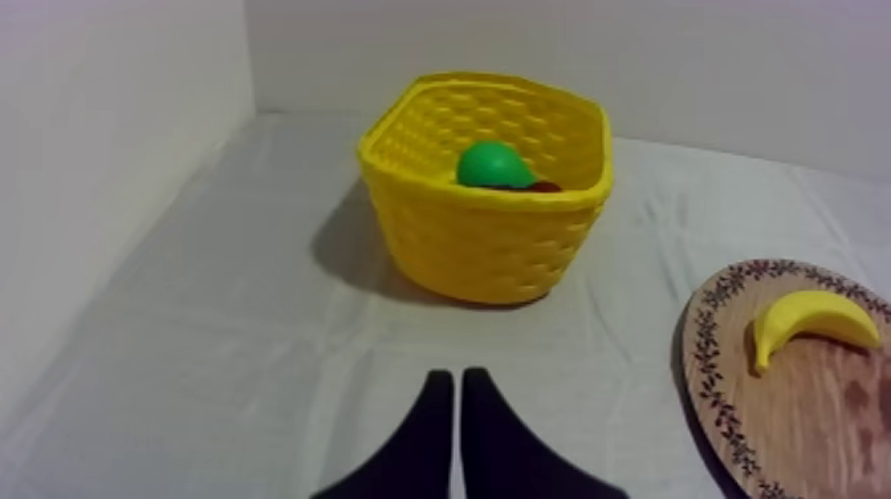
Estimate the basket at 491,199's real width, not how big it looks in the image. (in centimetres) 17.2 centimetres
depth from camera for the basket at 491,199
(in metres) 0.312 metres
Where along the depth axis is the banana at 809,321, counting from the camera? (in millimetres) 341 millimetres
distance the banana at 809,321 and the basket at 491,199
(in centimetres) 28.7 centimetres
